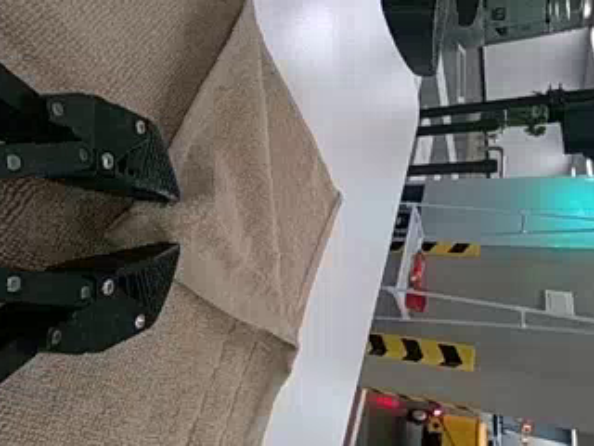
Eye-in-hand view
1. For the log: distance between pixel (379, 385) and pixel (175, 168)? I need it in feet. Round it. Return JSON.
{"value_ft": 9}
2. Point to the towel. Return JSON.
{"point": [242, 175]}
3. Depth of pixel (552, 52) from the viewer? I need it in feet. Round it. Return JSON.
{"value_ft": 20}
